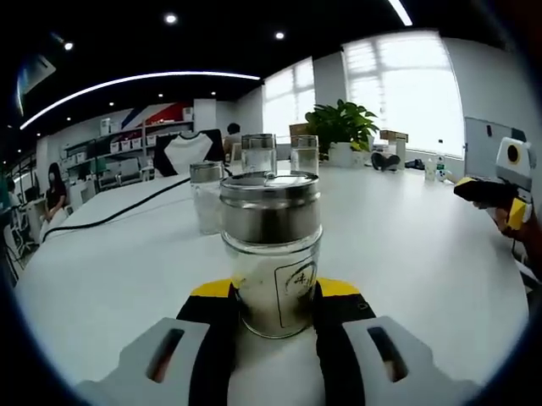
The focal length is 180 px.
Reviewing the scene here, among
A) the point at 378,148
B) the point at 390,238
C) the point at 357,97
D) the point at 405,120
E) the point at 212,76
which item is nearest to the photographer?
the point at 390,238

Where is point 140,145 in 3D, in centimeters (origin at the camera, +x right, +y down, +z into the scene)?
(-339.2, -139.1, 330.8)

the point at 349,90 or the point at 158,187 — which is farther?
the point at 349,90

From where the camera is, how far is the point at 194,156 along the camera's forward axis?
0.96 metres

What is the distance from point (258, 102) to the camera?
395.0 centimetres

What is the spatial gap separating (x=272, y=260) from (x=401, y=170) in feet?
3.53

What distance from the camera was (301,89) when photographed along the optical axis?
285.5 centimetres

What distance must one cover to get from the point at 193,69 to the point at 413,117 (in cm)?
429.0

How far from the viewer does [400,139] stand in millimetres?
793

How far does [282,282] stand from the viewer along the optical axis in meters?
0.07

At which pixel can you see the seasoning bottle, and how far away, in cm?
[271,255], 6.9 cm

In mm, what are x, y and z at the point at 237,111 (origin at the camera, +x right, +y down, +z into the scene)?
(-1180, -2747, 4815)

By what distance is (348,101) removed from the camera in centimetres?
217.7

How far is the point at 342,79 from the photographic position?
2.11 m

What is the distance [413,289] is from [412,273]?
2.2 cm

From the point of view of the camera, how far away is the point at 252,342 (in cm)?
7.8

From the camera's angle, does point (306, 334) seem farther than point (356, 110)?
No

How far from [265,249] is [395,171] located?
2.840 feet
